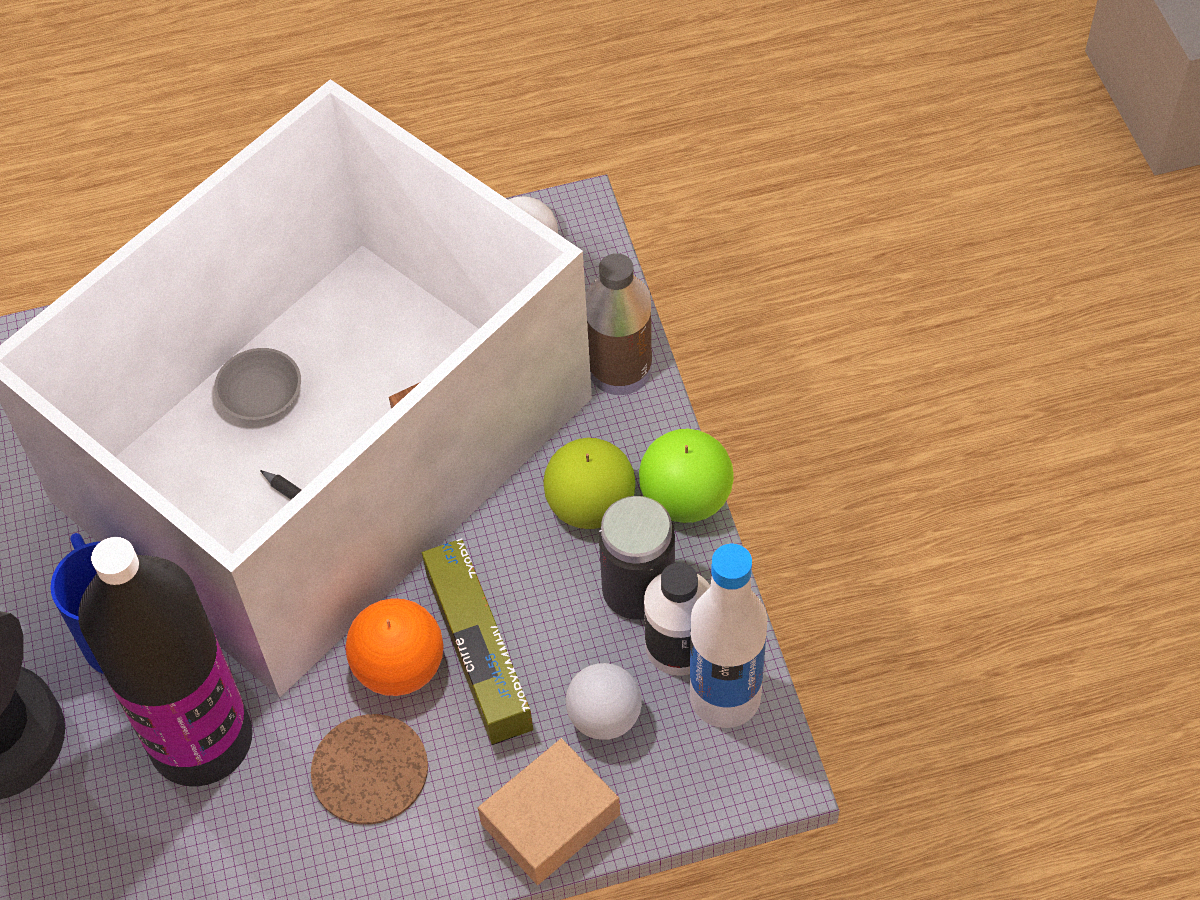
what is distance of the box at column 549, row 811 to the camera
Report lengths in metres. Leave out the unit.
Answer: 1.60
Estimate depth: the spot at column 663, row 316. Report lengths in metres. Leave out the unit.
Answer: 2.72
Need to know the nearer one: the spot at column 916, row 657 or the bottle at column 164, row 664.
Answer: bottle at column 164, row 664
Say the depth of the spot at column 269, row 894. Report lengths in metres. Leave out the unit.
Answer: 1.61
